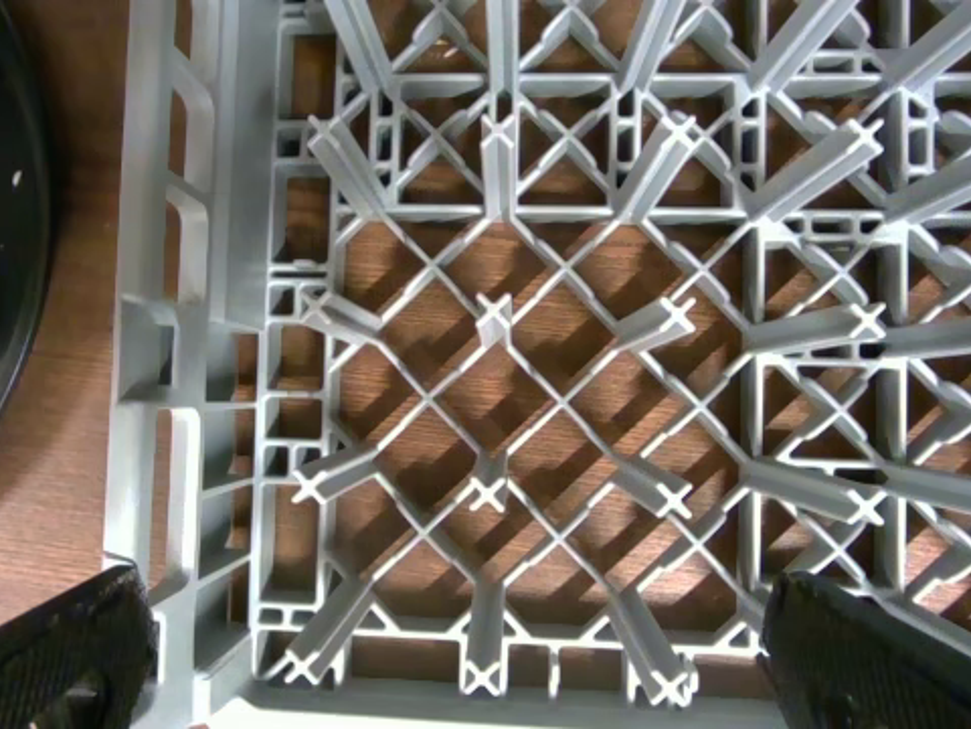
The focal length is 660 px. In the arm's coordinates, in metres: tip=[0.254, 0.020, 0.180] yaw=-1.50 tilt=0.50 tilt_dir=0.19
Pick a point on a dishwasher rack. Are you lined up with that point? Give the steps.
Dishwasher rack: pixel (205, 408)
Where the gripper would land: (485, 481)
Offset right in the image ≈ -0.097 m
Offset up in the image ≈ 0.027 m
Image right, in the arm's axes = (cos(yaw), sin(yaw)) = (cos(-1.50), sin(-1.50)) = (0.071, -0.997)
Image up, in the arm's axes = (-sin(yaw), cos(yaw)) = (0.997, 0.071)
Move = offset right × image right + offset up × image up = -0.097 × (0.071, -0.997) + 0.027 × (0.997, 0.071) = (0.020, 0.099) m
Goal = tip + move = (0.254, 0.020) + (0.020, 0.099) = (0.274, 0.119) m
Distance to move = √(0.020² + 0.099²) = 0.101 m
Lined up (within 0.02 m)? 0.101 ≥ 0.02, so no
